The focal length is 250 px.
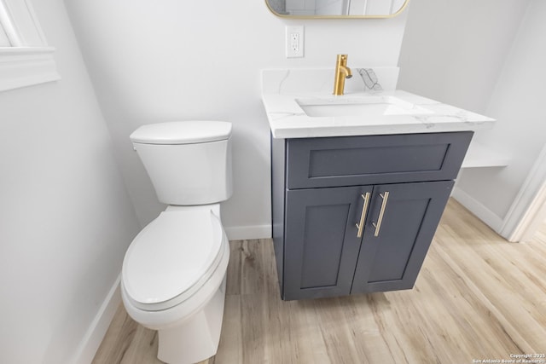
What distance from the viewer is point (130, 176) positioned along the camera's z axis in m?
1.32

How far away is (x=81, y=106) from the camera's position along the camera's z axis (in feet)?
3.39

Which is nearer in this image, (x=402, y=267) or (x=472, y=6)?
(x=402, y=267)

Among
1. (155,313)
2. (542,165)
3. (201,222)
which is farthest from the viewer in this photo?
(542,165)

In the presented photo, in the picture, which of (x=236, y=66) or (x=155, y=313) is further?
(x=236, y=66)

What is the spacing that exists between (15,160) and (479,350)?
178cm

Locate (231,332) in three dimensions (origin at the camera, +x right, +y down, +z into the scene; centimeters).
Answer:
(-18, 66, 109)

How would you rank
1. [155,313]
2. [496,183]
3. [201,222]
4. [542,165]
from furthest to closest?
1. [496,183]
2. [542,165]
3. [201,222]
4. [155,313]

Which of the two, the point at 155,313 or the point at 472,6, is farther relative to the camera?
the point at 472,6

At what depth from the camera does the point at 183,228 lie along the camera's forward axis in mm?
1011

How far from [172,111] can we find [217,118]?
21 centimetres

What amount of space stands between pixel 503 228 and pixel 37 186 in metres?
2.35

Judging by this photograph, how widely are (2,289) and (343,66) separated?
1339 millimetres

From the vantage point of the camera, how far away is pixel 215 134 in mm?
1046

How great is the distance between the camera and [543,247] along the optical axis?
151cm

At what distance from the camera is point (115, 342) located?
1.07m

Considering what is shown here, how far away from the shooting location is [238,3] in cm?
102

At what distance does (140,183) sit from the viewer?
135 centimetres

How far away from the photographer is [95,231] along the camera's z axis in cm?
107

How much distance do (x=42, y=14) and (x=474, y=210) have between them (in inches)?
99.8

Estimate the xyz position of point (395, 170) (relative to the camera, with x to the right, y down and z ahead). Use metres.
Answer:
(0.41, -0.04, 0.83)

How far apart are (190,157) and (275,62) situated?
0.57 m

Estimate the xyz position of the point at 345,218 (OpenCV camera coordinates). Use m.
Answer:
(0.26, 0.13, 0.90)
